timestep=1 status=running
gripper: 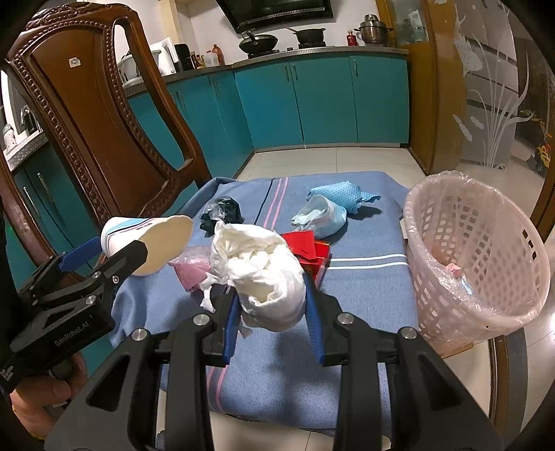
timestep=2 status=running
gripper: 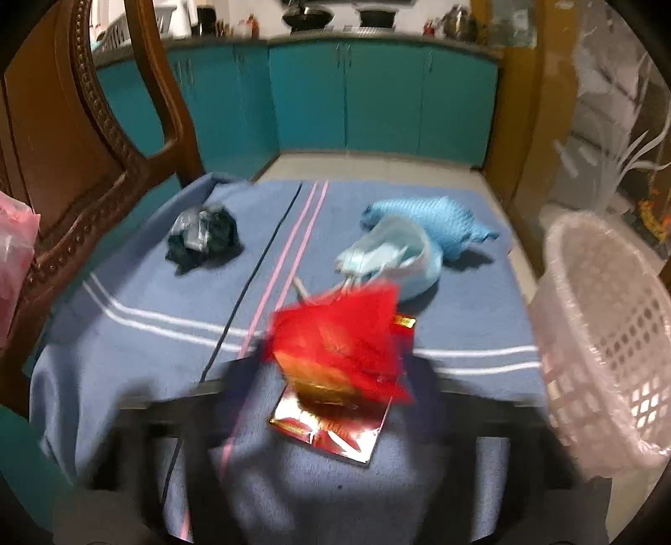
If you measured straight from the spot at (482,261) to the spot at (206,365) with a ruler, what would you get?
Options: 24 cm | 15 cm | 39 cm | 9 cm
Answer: 24 cm
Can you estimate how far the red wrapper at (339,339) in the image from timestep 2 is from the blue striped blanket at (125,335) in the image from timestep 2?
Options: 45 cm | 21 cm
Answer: 21 cm
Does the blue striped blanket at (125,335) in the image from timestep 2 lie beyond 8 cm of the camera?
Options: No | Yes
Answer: Yes
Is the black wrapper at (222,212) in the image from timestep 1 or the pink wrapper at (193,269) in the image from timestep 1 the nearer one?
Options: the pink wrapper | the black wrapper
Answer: the pink wrapper
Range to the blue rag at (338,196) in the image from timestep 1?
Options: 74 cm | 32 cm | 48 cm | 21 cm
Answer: 32 cm
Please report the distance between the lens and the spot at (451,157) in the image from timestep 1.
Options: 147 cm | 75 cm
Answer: 75 cm
